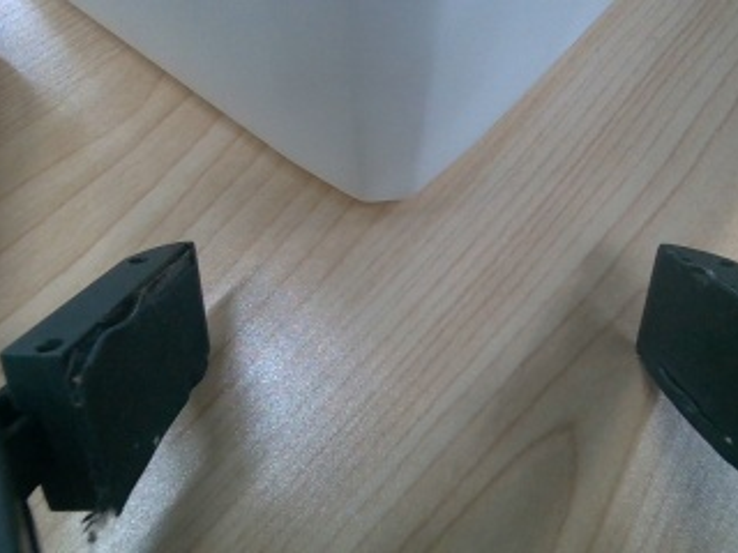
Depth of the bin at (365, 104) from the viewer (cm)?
8.0
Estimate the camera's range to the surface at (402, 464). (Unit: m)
0.092
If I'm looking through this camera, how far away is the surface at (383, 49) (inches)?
2.7
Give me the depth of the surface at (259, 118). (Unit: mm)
108
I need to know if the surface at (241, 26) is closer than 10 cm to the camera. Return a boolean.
True
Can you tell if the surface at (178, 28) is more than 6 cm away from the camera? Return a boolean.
True
